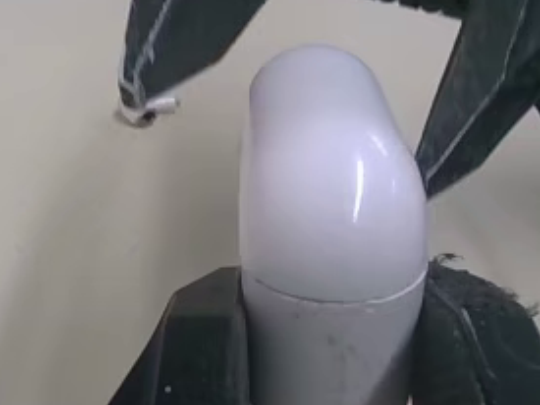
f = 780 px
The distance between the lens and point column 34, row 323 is 0.236 metres.
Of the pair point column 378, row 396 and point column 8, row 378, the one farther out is point column 8, row 378.
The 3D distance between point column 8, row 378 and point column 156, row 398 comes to 0.163 metres.
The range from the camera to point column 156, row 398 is 0.069 metres.
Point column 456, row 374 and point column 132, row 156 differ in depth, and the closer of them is point column 456, row 374.
